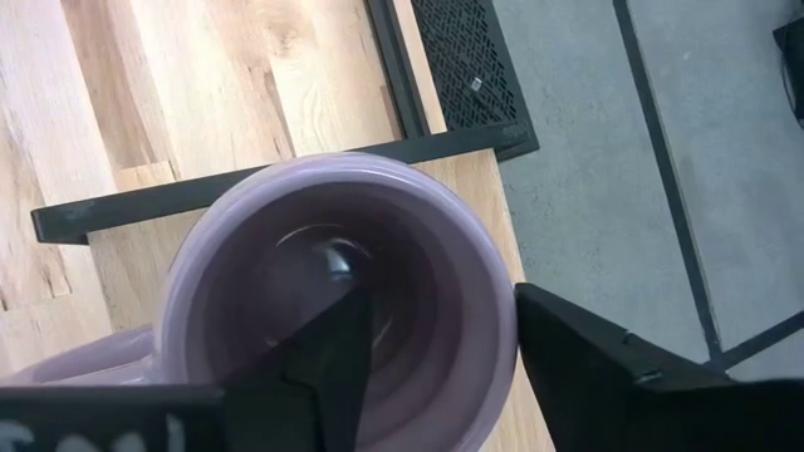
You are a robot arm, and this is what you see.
### Find the left/right offset of the mug relative to the tips of the gripper. Spell it out.
Left: three centimetres.

### tell me up or down in the wrist image to point at the mug
Up.

